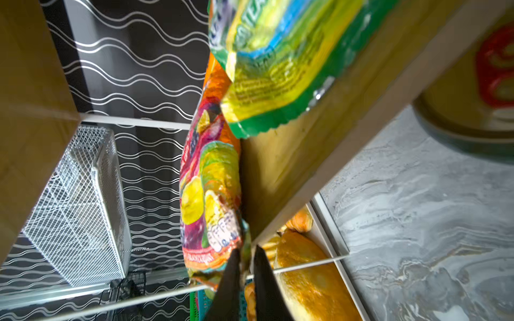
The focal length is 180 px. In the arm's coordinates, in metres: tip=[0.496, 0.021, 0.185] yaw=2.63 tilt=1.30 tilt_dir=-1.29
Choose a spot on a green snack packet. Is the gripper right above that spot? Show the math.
Green snack packet: pixel (277, 69)
Going straight down, the gripper lands at: (428, 238)
Offset right in the image: about 0.053 m, after correcting for the viewing angle (in raw pixels, the point is left of the landing spot)
Offset up in the image: about 0.067 m
Image right, in the arm's axes = (cos(yaw), sin(yaw)) = (cos(2.63), sin(2.63)) = (-0.872, 0.490)
Image up, in the arm's axes = (-sin(yaw), cos(yaw)) = (-0.490, -0.872)
Move = offset right * image right + offset up * image up = 0.053 * (-0.872, 0.490) + 0.067 * (-0.490, -0.872) = (-0.079, -0.032) m
Target = tip + move = (0.496, 0.021) + (-0.079, -0.032) = (0.417, -0.011) m
Length of the move = sqrt((-0.079)^2 + (-0.032)^2) = 0.085 m
Lined up (within 0.02 m)? 0.085 >= 0.02, so no
